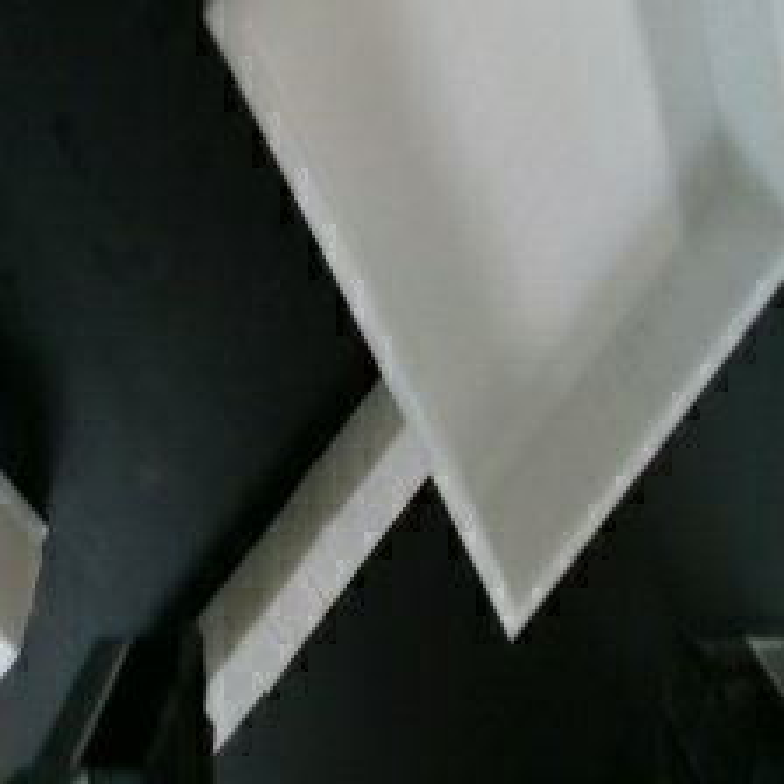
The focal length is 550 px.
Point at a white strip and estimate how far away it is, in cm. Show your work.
Pixel: (316, 561)
Endpoints: (262, 538), (338, 594)
Size in pixels = sqrt((338 - 262)^2 + (594 - 538)^2) = 94 px
Real size: about 4.0 cm
Distance from the camera = focal length * real size / size in pixels = 550 * 4.0 / 94 = 23.4 cm
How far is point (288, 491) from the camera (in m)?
0.259
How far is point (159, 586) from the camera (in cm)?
25.3
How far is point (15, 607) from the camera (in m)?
0.200
